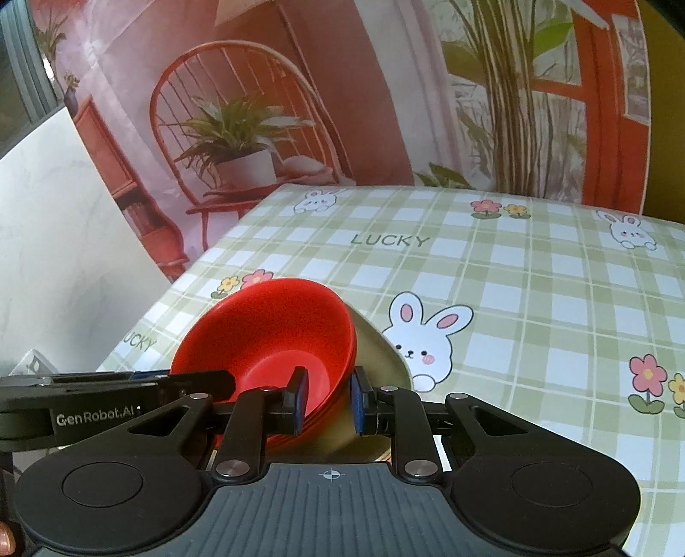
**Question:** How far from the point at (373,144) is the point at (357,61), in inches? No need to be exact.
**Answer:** ~6 in.

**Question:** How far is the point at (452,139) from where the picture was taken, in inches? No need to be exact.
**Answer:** ~16 in.

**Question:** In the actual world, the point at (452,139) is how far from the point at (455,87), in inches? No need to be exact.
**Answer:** ~3 in.

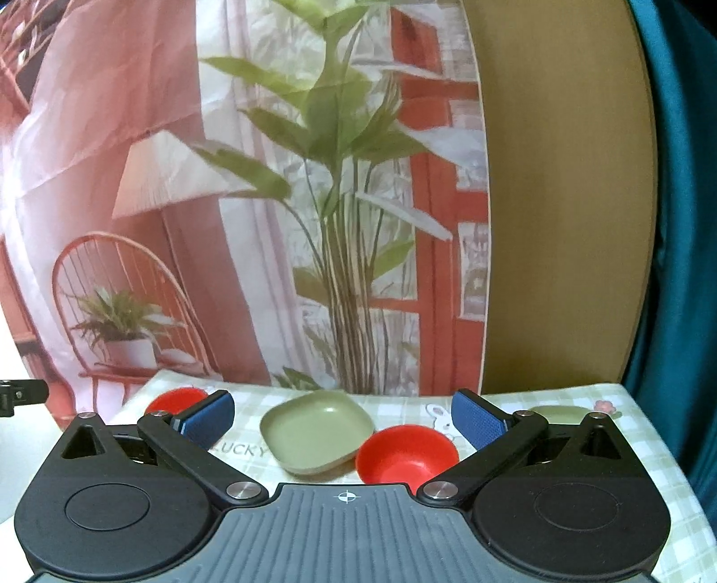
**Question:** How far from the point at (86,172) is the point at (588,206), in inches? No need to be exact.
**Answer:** ~34 in.

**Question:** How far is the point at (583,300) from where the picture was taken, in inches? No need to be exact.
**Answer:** ~18 in.

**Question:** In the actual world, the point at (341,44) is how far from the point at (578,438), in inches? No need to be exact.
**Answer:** ~19 in.

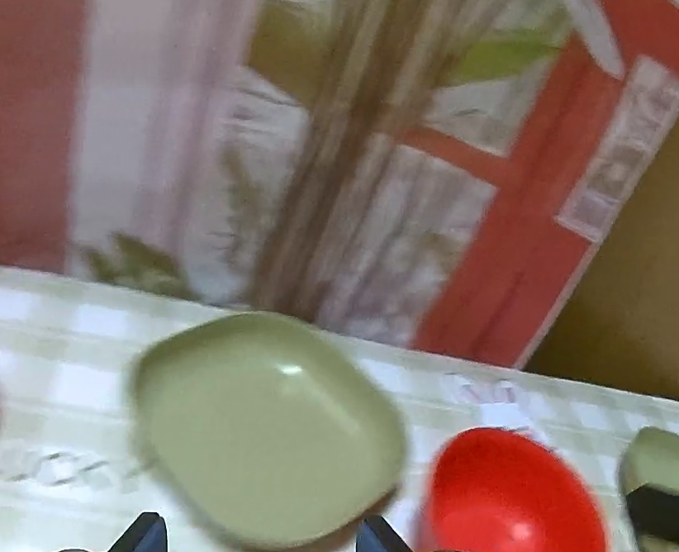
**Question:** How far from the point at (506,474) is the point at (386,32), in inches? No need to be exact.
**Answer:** ~10 in.

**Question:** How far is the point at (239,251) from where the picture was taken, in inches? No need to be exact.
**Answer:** ~17 in.

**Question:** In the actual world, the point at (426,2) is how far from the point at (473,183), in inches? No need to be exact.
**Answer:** ~5 in.

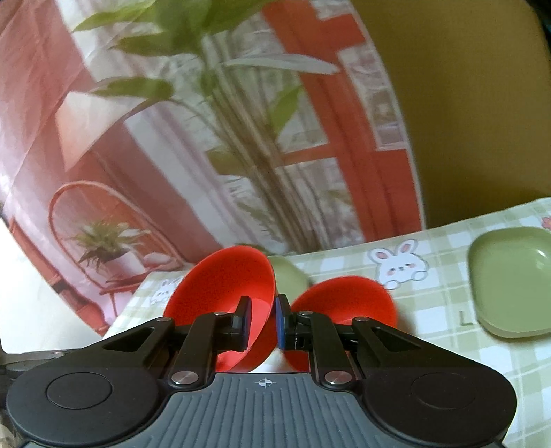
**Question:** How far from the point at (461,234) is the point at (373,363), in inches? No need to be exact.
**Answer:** ~14 in.

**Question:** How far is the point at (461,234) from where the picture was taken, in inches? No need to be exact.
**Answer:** ~12 in.

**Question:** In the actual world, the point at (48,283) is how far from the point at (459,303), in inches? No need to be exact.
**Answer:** ~49 in.

